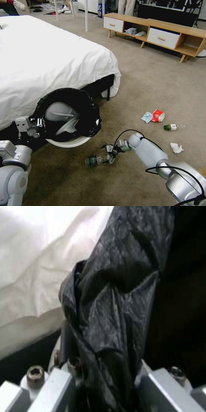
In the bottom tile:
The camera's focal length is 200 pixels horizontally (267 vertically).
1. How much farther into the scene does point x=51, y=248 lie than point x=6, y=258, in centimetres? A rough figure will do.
Around 5 centimeters.
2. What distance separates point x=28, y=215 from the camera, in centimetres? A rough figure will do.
Around 27 centimeters.
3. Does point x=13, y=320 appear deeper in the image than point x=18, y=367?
No.
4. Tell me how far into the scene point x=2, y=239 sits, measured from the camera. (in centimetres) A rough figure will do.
Around 25 centimeters.
